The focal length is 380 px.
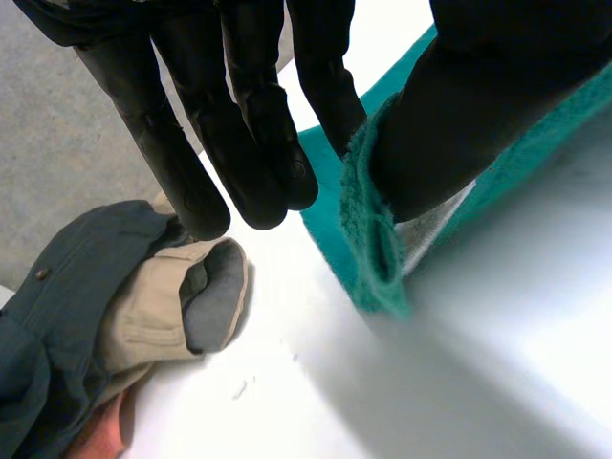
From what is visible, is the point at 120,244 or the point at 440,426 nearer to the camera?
the point at 440,426

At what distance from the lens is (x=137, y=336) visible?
1.019 feet

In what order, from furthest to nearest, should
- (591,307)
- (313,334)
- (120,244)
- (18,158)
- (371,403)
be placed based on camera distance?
(18,158), (120,244), (313,334), (371,403), (591,307)

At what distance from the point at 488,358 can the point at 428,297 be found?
54 mm

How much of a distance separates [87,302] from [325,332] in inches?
7.92

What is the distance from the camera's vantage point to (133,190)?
2.441 ft

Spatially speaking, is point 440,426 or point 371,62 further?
point 371,62

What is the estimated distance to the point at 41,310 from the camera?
0.329m

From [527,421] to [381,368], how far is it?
8.4cm

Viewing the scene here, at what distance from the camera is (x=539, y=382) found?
19.1 cm

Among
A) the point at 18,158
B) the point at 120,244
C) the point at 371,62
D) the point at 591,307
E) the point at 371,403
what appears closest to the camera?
the point at 591,307

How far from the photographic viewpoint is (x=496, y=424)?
0.625ft

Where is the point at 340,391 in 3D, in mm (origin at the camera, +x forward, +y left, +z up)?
(249, -23, -106)

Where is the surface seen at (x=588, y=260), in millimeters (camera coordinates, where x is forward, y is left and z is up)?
(212, -160, -16)

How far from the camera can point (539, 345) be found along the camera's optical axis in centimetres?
20.0

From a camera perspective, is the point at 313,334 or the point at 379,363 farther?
the point at 313,334

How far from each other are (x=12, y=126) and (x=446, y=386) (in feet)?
2.462

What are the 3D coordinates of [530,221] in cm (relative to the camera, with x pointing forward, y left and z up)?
(24.5, -14.7, 0.7)

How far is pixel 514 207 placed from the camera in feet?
0.841

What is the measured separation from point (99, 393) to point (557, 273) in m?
0.352

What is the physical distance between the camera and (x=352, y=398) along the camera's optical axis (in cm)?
24.1

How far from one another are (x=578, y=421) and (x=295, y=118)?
499 millimetres

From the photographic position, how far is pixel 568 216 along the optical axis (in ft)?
0.764
